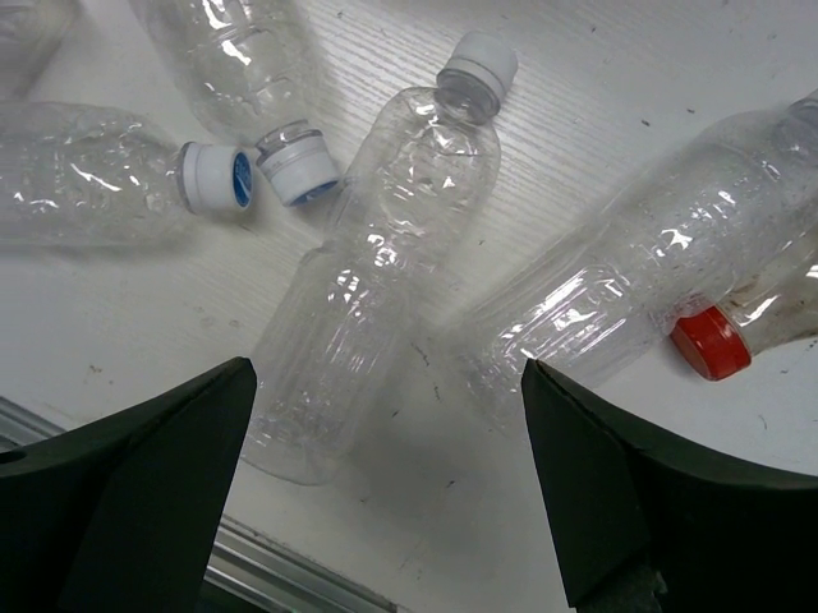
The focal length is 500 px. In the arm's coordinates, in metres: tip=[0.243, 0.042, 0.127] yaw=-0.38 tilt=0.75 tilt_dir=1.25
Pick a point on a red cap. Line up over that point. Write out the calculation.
Red cap: at (708, 341)
Where the gripper would land: (408, 314)
Offset right in the image ≈ 0.137 m
Offset up in the image ≈ -0.004 m
Image right, in the arm's axes = (cos(yaw), sin(yaw)) = (cos(-0.38), sin(-0.38)) = (0.929, -0.371)
Image up, in the arm's axes = (-sin(yaw), cos(yaw)) = (0.371, 0.929)
Move = offset right * image right + offset up * image up = 0.137 * (0.929, -0.371) + (-0.004) * (0.371, 0.929) = (0.126, -0.055) m
Goal = tip + move = (0.243, 0.042) + (0.126, -0.055) = (0.369, -0.013) m
Distance to move = sqrt(0.126^2 + (-0.055)^2) = 0.137 m
Lined up before the move (within 0.02 m)? 0.137 >= 0.02, so no
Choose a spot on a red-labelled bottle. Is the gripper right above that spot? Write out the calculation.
Red-labelled bottle: at (768, 313)
Where the gripper would land: (408, 314)
Offset right in the image ≈ 0.163 m
Offset up in the image ≈ 0.009 m
Image right, in the arm's axes = (cos(yaw), sin(yaw)) = (cos(-0.38), sin(-0.38)) = (0.929, -0.371)
Image up, in the arm's axes = (-sin(yaw), cos(yaw)) = (0.371, 0.929)
Move = offset right * image right + offset up * image up = 0.163 * (0.929, -0.371) + 0.009 * (0.371, 0.929) = (0.155, -0.052) m
Goal = tip + move = (0.243, 0.042) + (0.155, -0.052) = (0.398, -0.010) m
Distance to move = sqrt(0.155^2 + (-0.052)^2) = 0.163 m
Lined up (within 0.02 m)? 0.163 >= 0.02, so no
